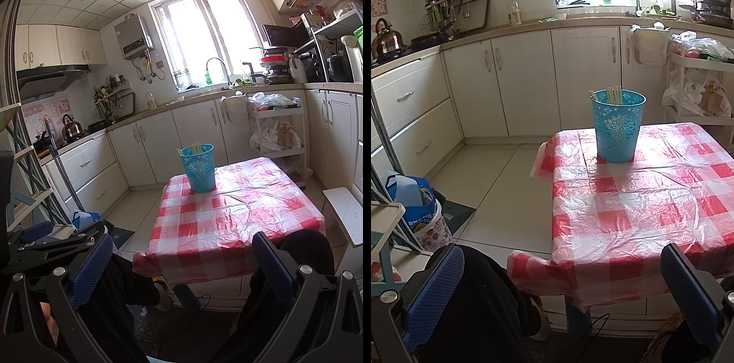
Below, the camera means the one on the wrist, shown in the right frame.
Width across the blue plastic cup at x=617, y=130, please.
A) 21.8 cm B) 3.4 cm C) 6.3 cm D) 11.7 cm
D) 11.7 cm
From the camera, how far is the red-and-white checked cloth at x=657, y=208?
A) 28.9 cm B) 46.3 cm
B) 46.3 cm
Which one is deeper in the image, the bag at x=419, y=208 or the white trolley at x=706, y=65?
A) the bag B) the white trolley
B) the white trolley
